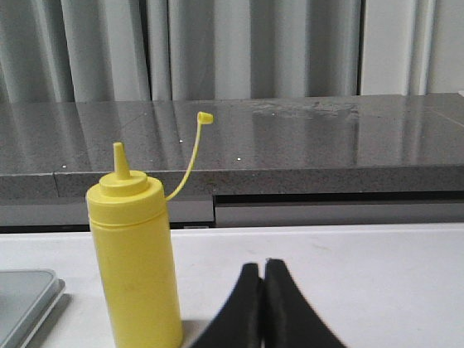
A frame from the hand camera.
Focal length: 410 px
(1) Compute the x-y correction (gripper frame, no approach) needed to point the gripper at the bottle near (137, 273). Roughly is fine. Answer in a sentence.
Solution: Shift 108 millimetres left and 120 millimetres down.
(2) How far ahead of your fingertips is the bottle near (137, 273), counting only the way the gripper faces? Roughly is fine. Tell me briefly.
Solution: Around 191 millimetres to go.
